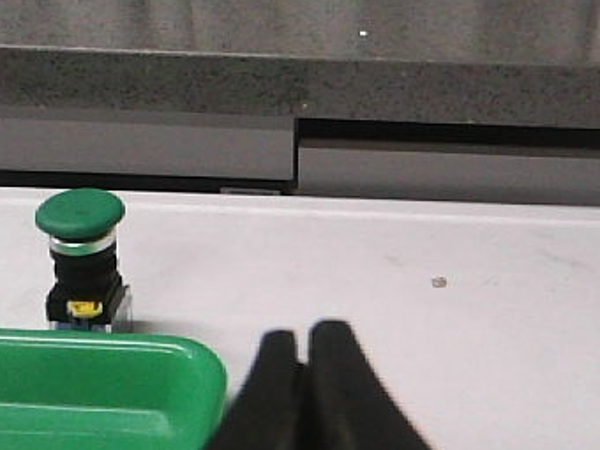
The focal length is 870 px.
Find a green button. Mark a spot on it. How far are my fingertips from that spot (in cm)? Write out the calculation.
Where the fingertips would meet: at (320, 392), depth ≈ 11.7 cm
Green button: at (78, 214), depth ≈ 38.1 cm
Ahead = object depth − fingertip depth = 38.1 − 11.7 = 26.4 cm
Right of the fingertips ≈ -9.9 cm
Down from the fingertips ≈ -0.6 cm
Distance = √(ahead² + right² + down²) = √(26.4² + (-9.9)² + (-0.6)²) = 28.2 cm
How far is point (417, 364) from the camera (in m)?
0.409
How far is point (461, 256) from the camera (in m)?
0.495
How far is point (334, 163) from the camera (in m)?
0.554
